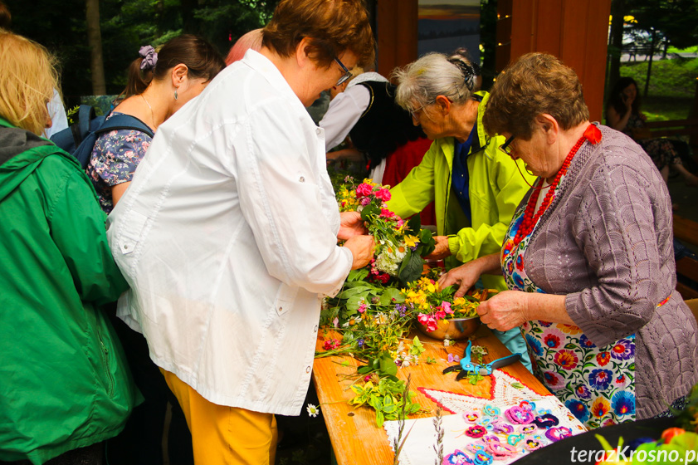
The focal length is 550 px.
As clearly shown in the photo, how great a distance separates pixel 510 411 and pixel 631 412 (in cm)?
48

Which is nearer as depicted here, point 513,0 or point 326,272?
point 326,272

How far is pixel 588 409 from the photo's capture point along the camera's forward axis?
6.07 feet

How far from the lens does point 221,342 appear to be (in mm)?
1561

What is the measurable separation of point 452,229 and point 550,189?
1.17 m

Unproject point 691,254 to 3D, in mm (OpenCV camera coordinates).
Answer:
(2270, 146, 3657)

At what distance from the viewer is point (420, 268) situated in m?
2.29

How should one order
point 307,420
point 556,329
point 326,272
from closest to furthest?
point 326,272 < point 556,329 < point 307,420

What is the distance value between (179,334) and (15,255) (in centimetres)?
51

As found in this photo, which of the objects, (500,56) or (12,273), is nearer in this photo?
(12,273)

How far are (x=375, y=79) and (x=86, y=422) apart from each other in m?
2.89

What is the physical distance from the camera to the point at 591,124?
1799 millimetres

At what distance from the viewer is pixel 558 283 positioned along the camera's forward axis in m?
1.76

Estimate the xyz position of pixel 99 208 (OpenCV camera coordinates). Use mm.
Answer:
(-777, -76, 1725)

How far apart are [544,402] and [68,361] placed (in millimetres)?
1425

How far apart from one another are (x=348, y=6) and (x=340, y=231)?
3.18 feet

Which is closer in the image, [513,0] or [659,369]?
[659,369]

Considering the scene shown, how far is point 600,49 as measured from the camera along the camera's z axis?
3418 mm

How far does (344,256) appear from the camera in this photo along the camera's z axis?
5.40ft

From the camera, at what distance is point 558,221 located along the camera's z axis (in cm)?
175

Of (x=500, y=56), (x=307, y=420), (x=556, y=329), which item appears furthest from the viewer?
(x=500, y=56)

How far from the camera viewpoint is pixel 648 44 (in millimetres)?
5268

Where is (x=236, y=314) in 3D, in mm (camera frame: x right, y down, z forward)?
(-314, 229, 1553)
